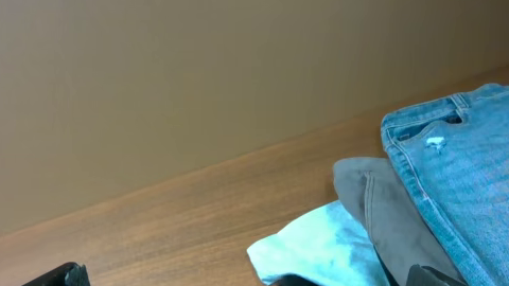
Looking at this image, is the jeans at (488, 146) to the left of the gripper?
no
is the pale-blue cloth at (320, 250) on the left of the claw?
no
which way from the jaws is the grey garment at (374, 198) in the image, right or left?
right
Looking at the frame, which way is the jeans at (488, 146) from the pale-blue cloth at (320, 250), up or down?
up
